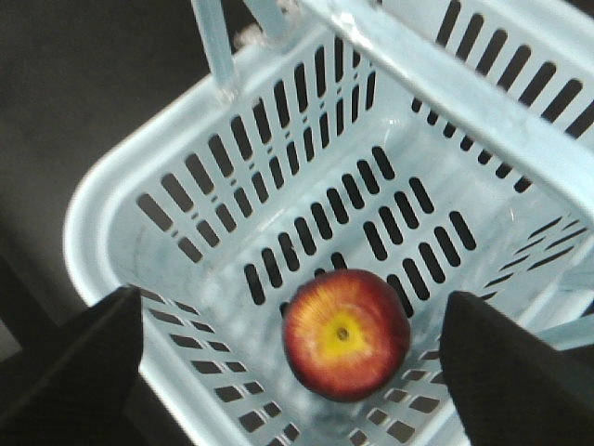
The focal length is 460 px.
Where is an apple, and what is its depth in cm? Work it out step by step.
Position in the image: (345, 324)
Endpoints: (325, 273), (366, 397)
Apparent span = sqrt((366 - 325)^2 + (397 - 273)^2) = 131 px
Real span: about 7.5 cm
Distance from the camera = focal length * real span / apparent span = 460 * 7.5 / 131 = 26.3 cm
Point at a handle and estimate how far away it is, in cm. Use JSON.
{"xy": [518, 137], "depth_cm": 13.6}
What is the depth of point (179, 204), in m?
0.286
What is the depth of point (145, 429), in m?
0.318
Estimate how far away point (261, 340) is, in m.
0.336
